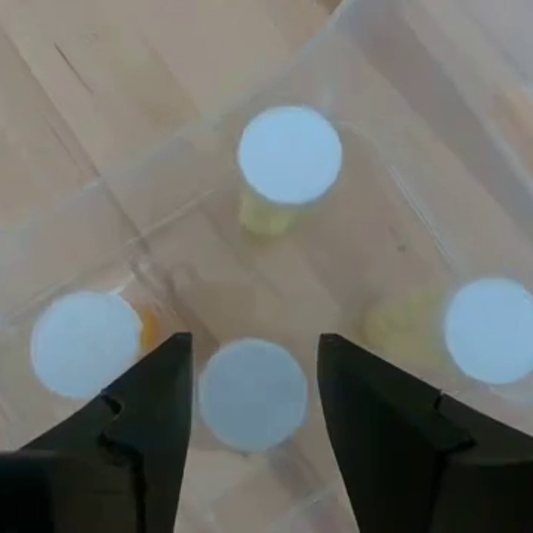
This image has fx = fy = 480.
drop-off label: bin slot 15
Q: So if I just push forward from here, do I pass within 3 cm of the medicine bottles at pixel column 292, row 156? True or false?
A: false
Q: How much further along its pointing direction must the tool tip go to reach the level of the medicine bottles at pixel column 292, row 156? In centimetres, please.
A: Along where the gripper points, the separation between its tips and the medicine bottles at pixel column 292, row 156 is 2.4 cm.
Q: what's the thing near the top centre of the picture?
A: It's a small container with a round white lid and a yellowish body.
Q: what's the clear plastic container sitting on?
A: It's sitting on a light wooden surface.
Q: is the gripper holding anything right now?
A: No, its black fingers are open and don't appear to be gripping anything.
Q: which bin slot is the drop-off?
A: The drop-off is bin slot 15.
